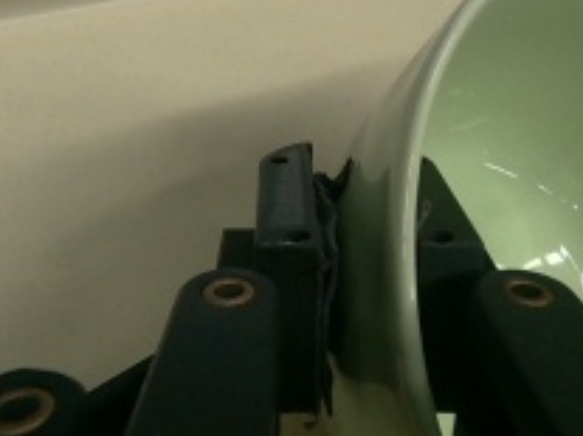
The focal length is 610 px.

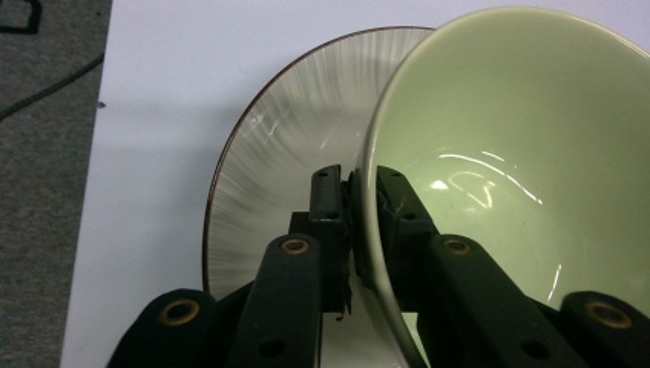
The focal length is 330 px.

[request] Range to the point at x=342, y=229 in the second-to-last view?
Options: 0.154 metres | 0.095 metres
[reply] 0.095 metres
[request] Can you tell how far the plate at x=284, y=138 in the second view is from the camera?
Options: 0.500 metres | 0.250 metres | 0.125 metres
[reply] 0.125 metres
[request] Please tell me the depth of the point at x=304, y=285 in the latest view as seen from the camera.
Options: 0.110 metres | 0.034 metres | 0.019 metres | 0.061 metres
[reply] 0.061 metres
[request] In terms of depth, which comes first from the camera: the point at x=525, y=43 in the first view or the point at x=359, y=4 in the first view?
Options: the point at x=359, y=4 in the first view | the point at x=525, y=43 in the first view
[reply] the point at x=525, y=43 in the first view
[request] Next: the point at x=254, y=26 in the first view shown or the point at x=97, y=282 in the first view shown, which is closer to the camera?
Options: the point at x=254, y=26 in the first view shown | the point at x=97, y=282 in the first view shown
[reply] the point at x=97, y=282 in the first view shown
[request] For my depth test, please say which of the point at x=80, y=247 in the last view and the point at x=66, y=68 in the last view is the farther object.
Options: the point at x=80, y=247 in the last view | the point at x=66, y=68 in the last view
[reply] the point at x=66, y=68 in the last view
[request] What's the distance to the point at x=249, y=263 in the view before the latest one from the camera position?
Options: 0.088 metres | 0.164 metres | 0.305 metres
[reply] 0.088 metres
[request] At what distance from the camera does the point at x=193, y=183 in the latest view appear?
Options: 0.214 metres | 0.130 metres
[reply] 0.130 metres
